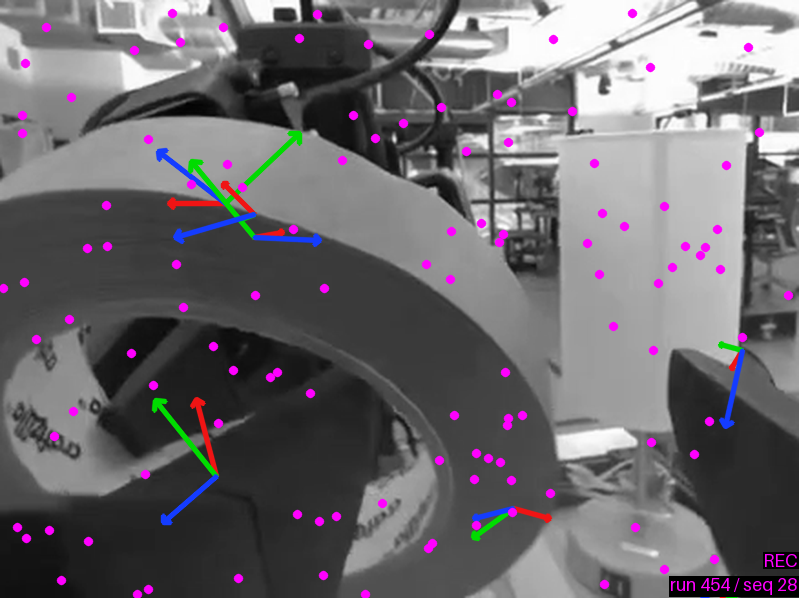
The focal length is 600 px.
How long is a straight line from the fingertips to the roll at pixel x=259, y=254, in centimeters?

5.3

